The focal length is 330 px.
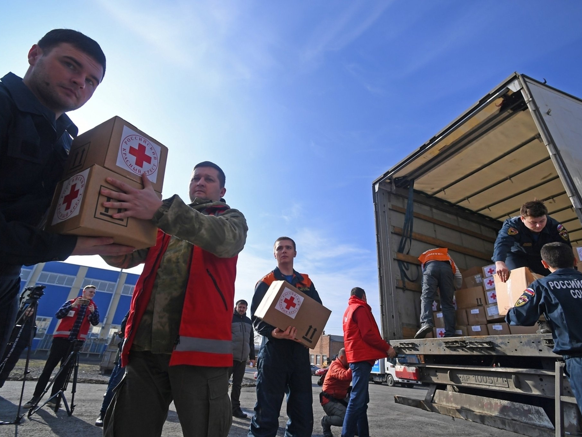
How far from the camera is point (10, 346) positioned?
3.66 metres

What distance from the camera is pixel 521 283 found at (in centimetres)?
309

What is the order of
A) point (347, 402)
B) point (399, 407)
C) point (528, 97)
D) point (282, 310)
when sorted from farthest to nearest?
point (399, 407), point (347, 402), point (528, 97), point (282, 310)

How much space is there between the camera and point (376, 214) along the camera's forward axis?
5199 mm

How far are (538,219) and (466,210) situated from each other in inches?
117

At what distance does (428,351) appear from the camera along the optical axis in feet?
12.2

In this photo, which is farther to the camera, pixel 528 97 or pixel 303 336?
pixel 528 97

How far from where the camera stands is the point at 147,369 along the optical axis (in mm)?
1479

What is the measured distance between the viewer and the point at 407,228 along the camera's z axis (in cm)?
539

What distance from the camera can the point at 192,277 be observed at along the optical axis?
156 cm

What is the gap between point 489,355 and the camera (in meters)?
3.13

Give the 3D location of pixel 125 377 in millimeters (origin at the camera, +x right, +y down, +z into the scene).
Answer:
(-768, 738, 1504)

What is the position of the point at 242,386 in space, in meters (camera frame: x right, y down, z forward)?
(-1.42, 4.89, 9.44)

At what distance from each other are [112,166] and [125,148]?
0.42ft

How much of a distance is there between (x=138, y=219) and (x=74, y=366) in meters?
4.19

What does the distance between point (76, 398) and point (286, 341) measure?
440 centimetres

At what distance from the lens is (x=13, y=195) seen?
1.14 m

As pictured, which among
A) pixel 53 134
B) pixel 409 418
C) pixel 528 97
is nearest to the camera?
pixel 53 134

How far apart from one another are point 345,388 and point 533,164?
4.60 metres

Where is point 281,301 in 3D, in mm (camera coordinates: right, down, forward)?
(-82, 734, 2878)

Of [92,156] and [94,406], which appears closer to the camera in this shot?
[92,156]

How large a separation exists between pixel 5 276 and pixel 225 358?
893 mm

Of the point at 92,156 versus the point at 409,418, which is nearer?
the point at 92,156
